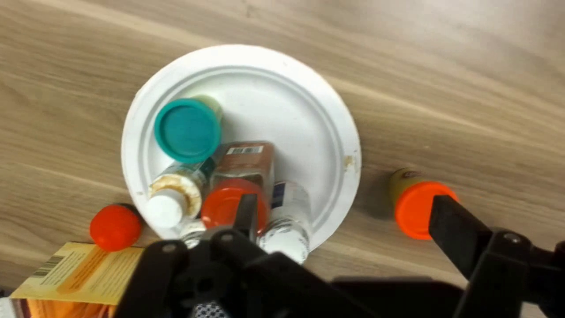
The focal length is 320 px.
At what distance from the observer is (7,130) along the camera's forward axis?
313 mm

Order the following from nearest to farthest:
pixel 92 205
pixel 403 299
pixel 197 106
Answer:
pixel 403 299 < pixel 197 106 < pixel 92 205

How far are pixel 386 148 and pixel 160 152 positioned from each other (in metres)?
0.22

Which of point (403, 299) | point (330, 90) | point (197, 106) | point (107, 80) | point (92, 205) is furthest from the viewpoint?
point (92, 205)

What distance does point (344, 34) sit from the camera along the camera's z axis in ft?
0.90

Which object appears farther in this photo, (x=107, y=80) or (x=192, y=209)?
(x=107, y=80)

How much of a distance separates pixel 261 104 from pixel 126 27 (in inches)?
5.17

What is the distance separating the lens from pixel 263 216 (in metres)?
0.22

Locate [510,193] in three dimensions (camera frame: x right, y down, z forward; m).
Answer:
(0.222, 0.032, 0.318)

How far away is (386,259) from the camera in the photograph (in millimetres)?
349

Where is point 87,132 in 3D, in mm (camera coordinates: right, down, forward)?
(-189, -28, 311)

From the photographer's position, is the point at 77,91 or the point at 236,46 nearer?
the point at 236,46

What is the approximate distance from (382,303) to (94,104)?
309 millimetres

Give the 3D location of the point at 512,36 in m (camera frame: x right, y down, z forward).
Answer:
(0.190, -0.104, 0.270)

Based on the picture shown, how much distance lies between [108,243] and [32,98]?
15.2 cm

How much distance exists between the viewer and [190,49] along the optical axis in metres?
0.28

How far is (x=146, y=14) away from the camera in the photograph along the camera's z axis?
27.3 centimetres

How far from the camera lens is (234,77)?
0.921 ft

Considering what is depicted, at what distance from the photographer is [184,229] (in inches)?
10.60

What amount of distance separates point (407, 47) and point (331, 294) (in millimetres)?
253

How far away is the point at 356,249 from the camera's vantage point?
346 millimetres

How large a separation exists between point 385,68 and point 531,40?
0.396 feet
